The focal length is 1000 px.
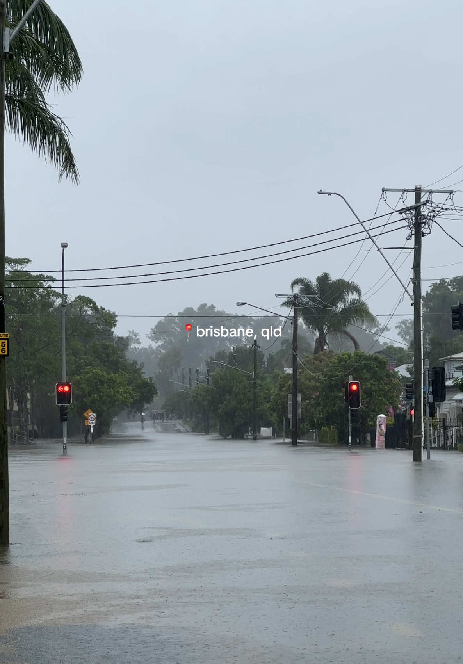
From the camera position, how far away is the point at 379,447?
187ft

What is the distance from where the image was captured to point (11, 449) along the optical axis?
61.8m

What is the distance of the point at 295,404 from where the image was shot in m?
64.2

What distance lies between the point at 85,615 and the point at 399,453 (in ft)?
129

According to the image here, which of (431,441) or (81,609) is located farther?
(431,441)

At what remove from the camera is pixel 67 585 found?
377 inches

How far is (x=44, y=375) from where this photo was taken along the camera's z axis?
3031 inches

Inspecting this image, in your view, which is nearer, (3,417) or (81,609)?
(81,609)

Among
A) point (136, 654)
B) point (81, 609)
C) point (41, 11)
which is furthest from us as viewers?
point (41, 11)

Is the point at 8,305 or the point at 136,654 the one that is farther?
the point at 8,305

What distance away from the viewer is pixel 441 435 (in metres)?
60.1

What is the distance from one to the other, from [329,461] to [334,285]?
1681 inches

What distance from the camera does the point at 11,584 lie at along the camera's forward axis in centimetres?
959

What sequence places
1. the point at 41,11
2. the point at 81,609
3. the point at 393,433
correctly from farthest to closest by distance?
the point at 393,433, the point at 41,11, the point at 81,609

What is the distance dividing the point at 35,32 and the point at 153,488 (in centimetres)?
1000

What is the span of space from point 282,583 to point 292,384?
5800cm

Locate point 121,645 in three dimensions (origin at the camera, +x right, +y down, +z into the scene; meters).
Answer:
(-0.77, 2.20, 7.04)

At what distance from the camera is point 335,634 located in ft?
24.1

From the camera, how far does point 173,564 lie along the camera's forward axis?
1085cm

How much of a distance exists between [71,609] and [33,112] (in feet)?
37.7

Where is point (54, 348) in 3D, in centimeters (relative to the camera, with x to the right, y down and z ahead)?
(-1399, 132, 7919)

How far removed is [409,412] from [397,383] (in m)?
10.8

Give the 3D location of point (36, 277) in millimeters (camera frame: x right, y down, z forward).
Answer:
(-14981, -4207, 77312)
